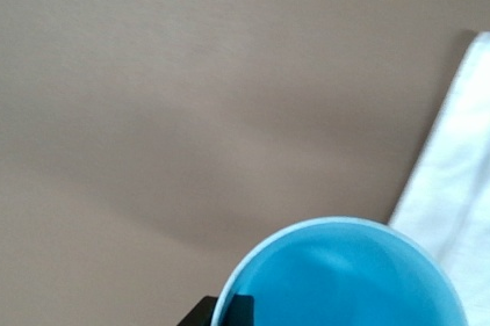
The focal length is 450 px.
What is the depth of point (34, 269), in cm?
31.9
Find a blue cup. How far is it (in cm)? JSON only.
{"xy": [343, 287], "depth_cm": 18.9}
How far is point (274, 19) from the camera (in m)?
0.276
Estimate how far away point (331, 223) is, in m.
0.163
